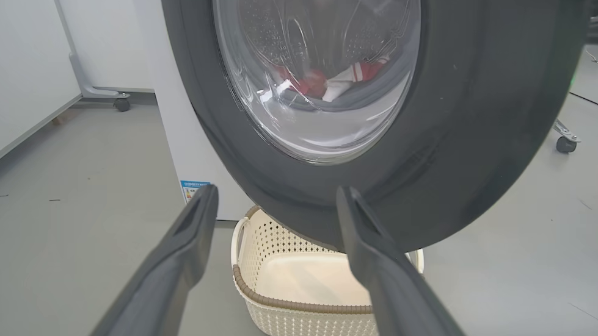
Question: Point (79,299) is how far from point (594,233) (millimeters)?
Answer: Roughly 1143 mm.

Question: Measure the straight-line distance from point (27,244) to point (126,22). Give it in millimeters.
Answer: roughly 800 mm

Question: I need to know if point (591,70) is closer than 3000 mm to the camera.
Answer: yes

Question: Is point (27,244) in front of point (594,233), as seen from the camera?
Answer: yes

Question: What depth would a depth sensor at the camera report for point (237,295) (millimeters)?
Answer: The depth is 561 mm.

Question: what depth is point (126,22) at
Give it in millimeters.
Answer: Depth: 1024 mm.

